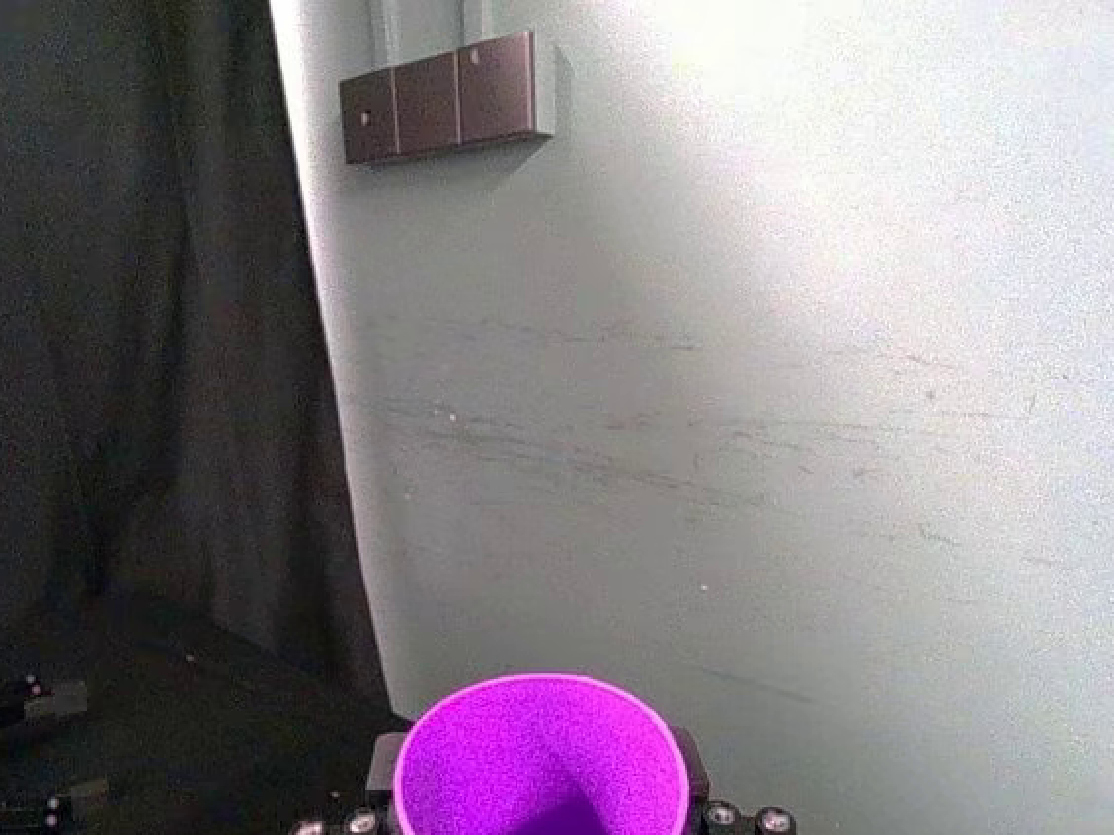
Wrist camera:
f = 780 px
Q: Determine the distance from the wall socket strip @ (453,97) to the cup @ (542,790).
A: 760 millimeters.
Q: how wide would u say the wall socket strip is
A: 92 millimeters.
Q: Which of these is closer to the viewer: the cup or the wall socket strip?
A: The cup.
